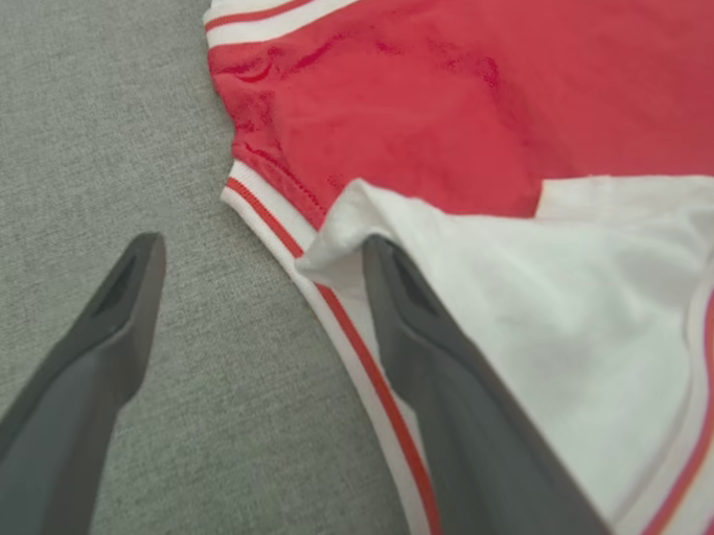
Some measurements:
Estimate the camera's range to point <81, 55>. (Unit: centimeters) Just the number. 19
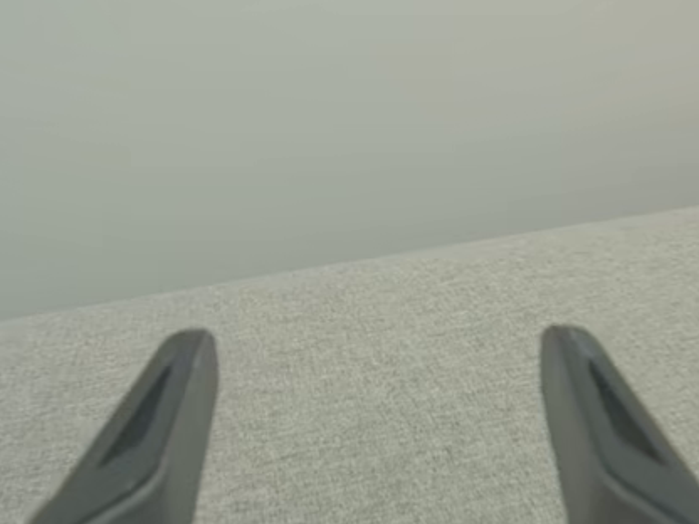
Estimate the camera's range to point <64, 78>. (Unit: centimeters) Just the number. 51
